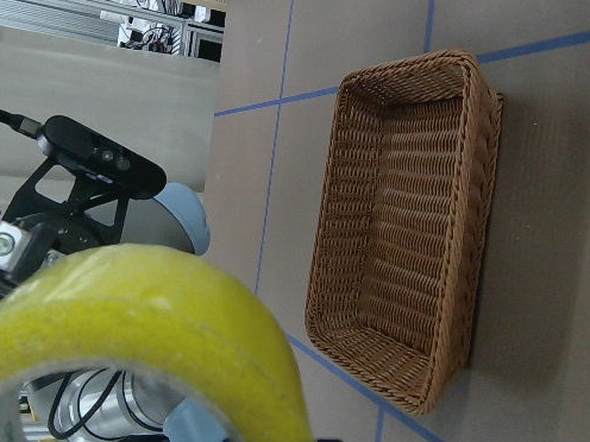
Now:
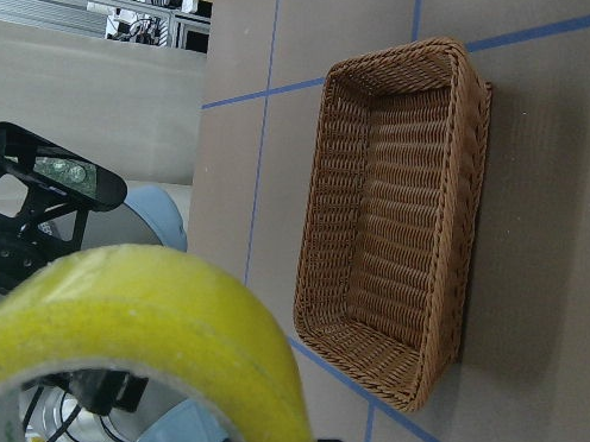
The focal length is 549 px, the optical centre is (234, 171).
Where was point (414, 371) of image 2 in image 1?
[424, 375]
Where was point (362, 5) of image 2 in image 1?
[374, 16]
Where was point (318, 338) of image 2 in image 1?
[329, 342]
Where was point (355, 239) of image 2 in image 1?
[366, 246]
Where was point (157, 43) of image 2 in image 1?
[170, 51]
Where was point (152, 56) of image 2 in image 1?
[165, 64]
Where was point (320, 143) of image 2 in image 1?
[333, 150]
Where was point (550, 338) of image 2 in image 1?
[558, 343]
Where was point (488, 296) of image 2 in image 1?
[498, 302]
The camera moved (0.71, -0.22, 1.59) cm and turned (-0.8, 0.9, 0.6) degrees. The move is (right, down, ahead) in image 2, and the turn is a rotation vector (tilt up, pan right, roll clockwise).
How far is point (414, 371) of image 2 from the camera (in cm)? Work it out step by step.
Same point in image 1: (424, 375)
Lens distortion: small
Corrected for the turn = (424, 375) rotated by (0.8, -0.9, -0.6) degrees = (416, 363)
Disparity in y = 363 - 371 = -8 px, too small to triangulate
Depth ~ 56.0 cm
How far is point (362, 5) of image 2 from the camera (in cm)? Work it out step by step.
Same point in image 1: (374, 16)
Lens distortion: small
Corrected for the turn = (374, 16) rotated by (0.8, -0.9, -0.6) degrees = (364, 7)
Disparity in x = 364 - 362 = 2 px, too small to triangulate
Depth ~ 76.5 cm
